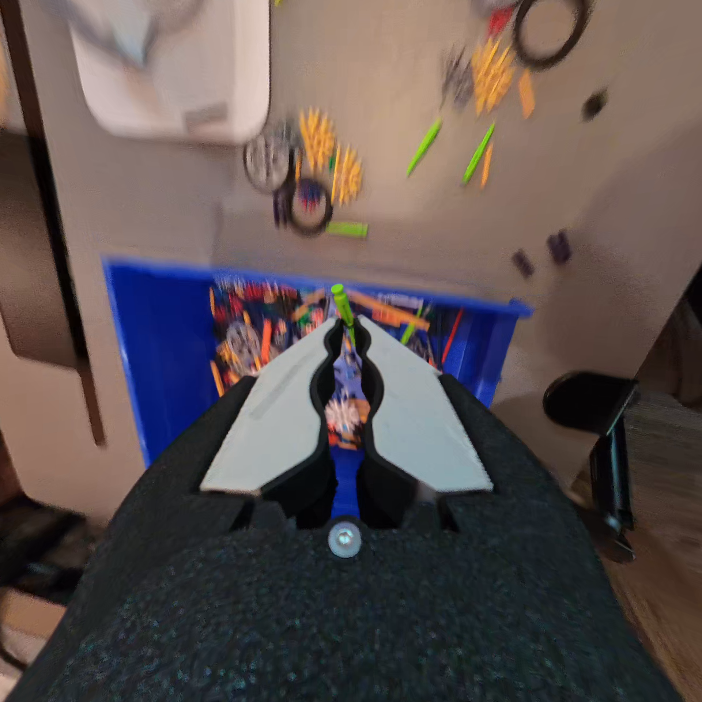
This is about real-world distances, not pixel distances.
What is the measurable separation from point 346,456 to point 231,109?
1.129 ft

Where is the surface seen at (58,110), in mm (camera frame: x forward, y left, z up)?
(267, 265, 218)

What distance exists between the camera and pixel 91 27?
0.770 feet

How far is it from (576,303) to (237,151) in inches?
12.70

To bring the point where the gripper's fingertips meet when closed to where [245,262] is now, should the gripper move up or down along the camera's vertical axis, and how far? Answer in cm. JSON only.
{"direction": "up", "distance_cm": 7.2}

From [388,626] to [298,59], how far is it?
32.4cm

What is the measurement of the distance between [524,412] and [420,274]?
0.581 ft

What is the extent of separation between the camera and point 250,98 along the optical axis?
0.777 feet

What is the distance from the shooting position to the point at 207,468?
6.7cm

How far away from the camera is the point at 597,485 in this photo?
0.990ft

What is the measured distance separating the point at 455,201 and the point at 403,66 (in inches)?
4.03

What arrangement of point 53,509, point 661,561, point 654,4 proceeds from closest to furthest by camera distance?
point 654,4 → point 661,561 → point 53,509

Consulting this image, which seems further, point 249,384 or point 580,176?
point 580,176

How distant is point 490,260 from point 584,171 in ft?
0.282

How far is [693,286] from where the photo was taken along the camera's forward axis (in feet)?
1.052

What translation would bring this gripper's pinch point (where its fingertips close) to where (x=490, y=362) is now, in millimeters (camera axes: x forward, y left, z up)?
(83, -111, -25)

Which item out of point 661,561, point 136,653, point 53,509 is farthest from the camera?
point 53,509

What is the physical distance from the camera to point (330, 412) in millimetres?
325

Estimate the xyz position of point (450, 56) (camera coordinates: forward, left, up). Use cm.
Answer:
(21.1, -7.2, 21.1)

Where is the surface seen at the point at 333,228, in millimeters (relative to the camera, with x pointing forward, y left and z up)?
(264, 15, 110)

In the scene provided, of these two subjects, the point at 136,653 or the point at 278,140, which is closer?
the point at 136,653

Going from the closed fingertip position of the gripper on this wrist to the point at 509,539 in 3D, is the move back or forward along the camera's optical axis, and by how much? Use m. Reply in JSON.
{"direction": "back", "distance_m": 0.097}

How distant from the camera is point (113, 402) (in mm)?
384

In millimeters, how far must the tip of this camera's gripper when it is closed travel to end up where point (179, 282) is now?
196

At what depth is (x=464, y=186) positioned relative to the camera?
23.9cm

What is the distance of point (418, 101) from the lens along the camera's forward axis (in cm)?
22.4
